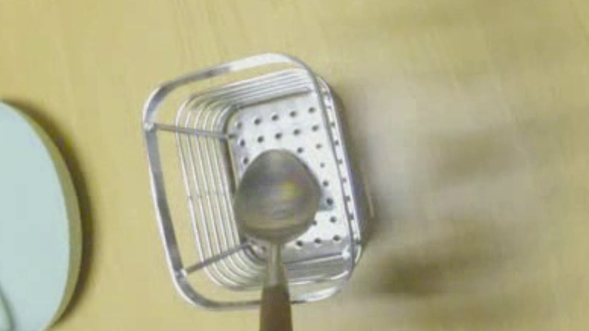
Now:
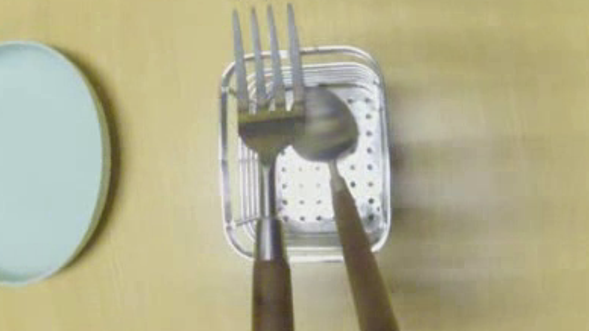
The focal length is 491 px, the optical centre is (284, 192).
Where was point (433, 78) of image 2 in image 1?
[405, 71]
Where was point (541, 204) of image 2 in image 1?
[548, 191]
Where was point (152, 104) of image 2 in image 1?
[112, 141]
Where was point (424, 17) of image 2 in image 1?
[379, 2]
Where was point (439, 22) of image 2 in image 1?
[397, 4]
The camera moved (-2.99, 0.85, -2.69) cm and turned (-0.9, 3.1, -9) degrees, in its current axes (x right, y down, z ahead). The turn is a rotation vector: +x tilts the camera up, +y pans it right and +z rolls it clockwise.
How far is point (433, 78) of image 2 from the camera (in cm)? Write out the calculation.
In image 1: (405, 71)
Lens distortion: too large to triangulate
Depth: about 28.8 cm
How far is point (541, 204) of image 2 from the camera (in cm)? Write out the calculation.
In image 1: (548, 191)
Lens distortion: too large to triangulate
Depth: about 27.4 cm
